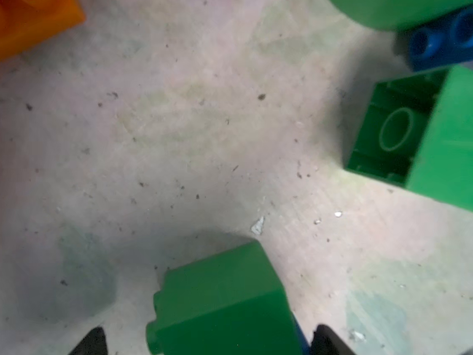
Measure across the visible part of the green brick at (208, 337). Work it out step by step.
Physical size ≈ 3.7 cm
Endpoints: (162, 354), (290, 310)
Size in the image = sqrt((290 - 162)^2 + (354 - 310)^2) = 135 px
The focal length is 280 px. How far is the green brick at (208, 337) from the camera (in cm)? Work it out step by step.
Distance from the camera = focal length * physical size / size in the image = 280 * 3.7 / 135 = 7.7 cm
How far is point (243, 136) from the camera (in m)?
0.101
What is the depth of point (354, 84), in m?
0.101
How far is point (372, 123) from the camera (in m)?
0.099
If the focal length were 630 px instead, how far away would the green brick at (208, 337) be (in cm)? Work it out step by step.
Distance from the camera = focal length * physical size / size in the image = 630 * 3.7 / 135 = 17.3 cm
